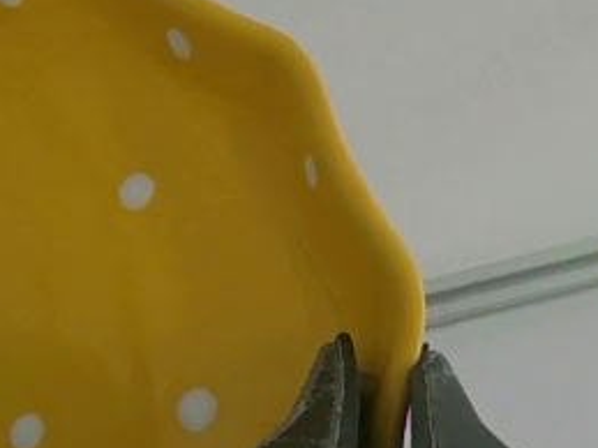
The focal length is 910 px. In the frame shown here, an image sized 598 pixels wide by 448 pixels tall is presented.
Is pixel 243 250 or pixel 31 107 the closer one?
pixel 243 250

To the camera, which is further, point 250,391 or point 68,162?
point 68,162

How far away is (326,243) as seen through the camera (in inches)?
6.39

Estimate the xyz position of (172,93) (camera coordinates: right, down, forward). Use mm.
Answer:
(-25, -27, 190)

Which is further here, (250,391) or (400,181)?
(400,181)

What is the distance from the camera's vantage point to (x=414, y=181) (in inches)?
18.71

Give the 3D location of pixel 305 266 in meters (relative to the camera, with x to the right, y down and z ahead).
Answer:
(0.002, 0.008, 0.166)

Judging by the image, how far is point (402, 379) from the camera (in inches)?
5.00

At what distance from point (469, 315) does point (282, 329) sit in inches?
19.05

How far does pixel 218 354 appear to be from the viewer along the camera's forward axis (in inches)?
6.66

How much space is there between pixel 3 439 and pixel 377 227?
0.085 m

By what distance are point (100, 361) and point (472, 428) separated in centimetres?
9.5

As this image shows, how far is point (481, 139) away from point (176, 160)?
0.934 ft

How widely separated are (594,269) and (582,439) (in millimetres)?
117

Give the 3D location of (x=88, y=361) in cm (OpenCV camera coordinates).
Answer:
(-4.0, 2.7, 17.9)

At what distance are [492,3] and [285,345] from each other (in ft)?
0.717

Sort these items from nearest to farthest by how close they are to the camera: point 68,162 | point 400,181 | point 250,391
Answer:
point 250,391, point 68,162, point 400,181

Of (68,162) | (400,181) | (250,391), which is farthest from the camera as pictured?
(400,181)

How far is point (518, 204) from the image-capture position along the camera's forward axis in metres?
0.531

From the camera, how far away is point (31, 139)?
19.8 cm

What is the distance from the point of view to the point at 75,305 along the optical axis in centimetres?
18.4

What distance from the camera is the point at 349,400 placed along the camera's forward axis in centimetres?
11.5

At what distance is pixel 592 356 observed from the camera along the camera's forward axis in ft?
1.979
